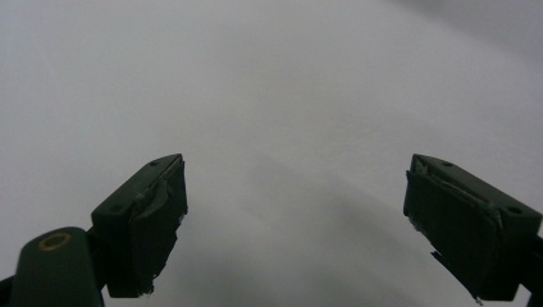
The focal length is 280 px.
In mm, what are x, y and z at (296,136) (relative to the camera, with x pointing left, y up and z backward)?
(-13, 9, -141)

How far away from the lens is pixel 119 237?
2.49 inches

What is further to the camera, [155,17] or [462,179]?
[155,17]

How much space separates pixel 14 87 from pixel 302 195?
0.166 meters

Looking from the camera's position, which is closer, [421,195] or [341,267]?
[421,195]

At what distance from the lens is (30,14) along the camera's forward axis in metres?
0.163

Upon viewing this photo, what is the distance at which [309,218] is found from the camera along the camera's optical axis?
0.428 ft

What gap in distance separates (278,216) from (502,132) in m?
0.120

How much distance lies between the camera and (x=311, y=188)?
13.4 centimetres

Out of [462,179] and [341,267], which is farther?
[341,267]

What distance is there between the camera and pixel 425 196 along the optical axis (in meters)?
0.083

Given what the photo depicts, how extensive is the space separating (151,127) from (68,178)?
48mm

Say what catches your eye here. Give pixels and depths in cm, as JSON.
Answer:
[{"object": "plain grey table", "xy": [288, 95], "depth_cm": 14.7}]

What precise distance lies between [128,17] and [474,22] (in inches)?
7.77

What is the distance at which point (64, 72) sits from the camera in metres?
0.153

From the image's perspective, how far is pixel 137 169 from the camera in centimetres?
13.8

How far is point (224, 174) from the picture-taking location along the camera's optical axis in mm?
137

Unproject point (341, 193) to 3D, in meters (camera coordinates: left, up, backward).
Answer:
(-0.034, -0.019, -0.133)
